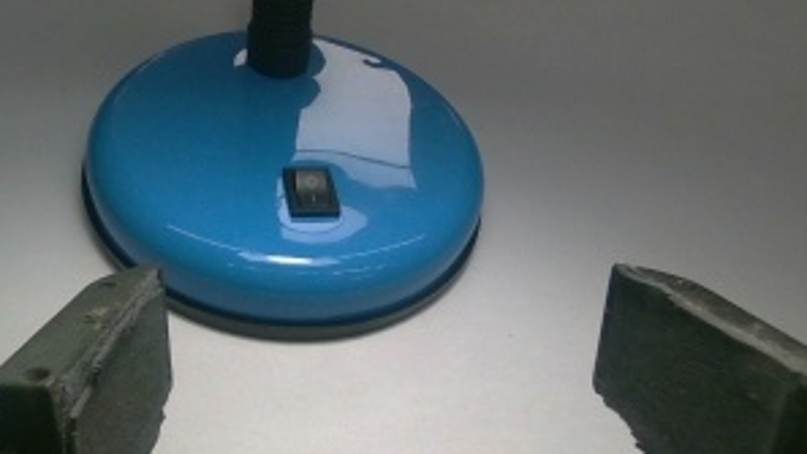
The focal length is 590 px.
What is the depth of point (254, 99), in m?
0.212
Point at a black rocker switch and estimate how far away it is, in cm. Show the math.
Pixel: (311, 194)
Edges: (283, 193), (335, 193)
Span in pixels = 335 - 283 = 52 px
True span ≈ 1.6 cm
Depth = focal length * true span / span in pixels = 590 * 1.6 / 52 = 18.2 cm
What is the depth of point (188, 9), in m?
0.295
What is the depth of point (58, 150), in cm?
21.8
